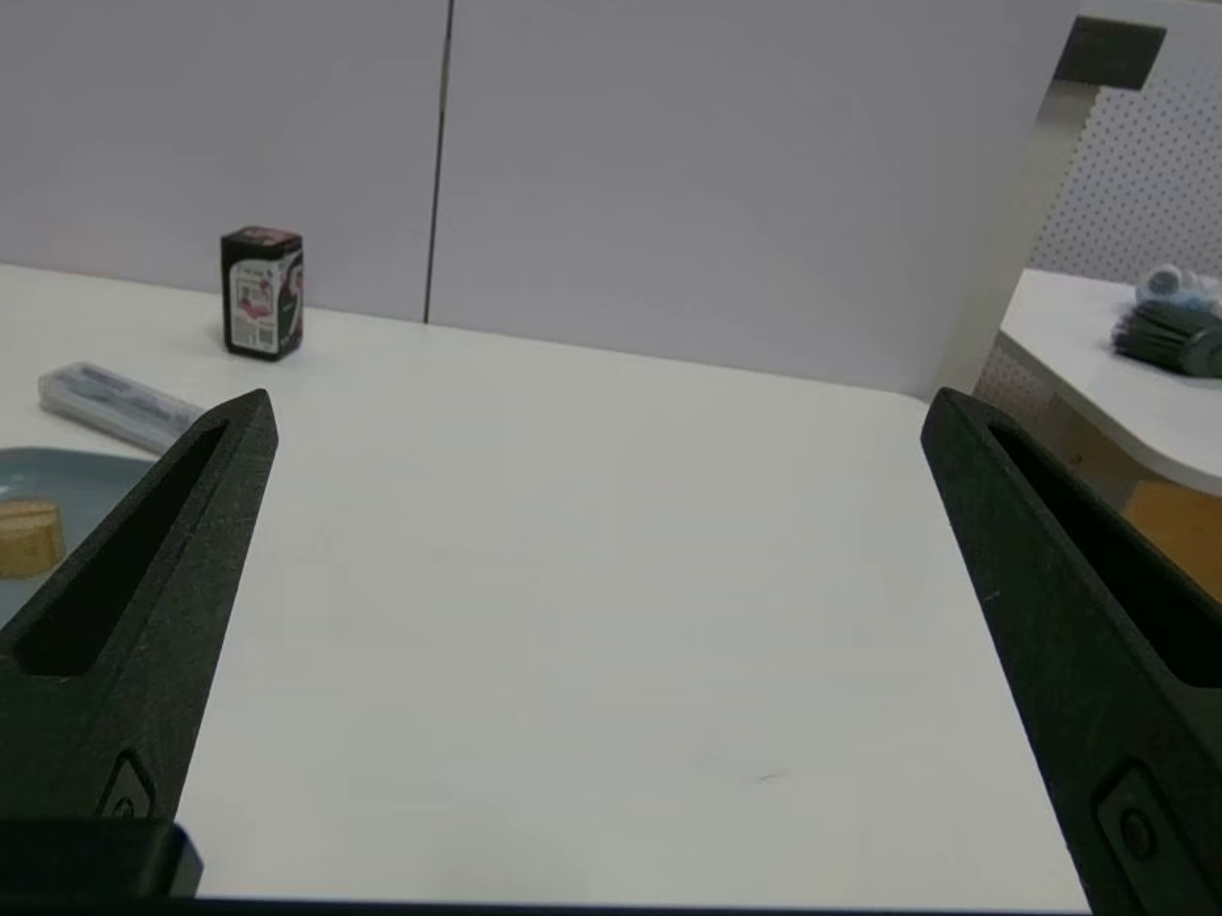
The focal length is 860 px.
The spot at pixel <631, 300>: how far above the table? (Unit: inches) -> 1.7 in
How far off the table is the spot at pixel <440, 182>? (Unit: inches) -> 4.3 in
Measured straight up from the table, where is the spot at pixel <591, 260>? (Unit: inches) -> 2.7 in
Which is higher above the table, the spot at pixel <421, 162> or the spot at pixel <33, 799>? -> the spot at pixel <33, 799>
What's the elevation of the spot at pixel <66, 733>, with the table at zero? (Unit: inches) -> 7.5 in
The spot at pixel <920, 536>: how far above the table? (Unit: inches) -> 0.0 in
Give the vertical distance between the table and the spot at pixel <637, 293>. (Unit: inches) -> 1.9 in
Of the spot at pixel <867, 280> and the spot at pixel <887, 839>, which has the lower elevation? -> the spot at pixel <887, 839>
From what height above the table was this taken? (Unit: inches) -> 9.7 in
